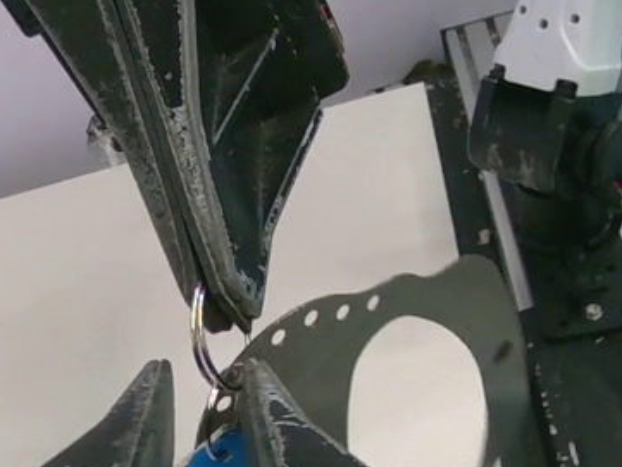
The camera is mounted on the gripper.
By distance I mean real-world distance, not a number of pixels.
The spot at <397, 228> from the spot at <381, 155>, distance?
Approximately 98 mm.
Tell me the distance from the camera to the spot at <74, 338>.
676 mm, roughly.
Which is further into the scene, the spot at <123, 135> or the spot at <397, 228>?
The more distant is the spot at <397, 228>.
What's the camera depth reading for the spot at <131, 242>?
Approximately 748 mm.
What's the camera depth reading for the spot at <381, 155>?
The spot at <381, 155> sits about 727 mm away.
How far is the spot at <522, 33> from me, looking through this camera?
I'd estimate 484 mm.
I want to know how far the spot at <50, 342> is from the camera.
682 mm.
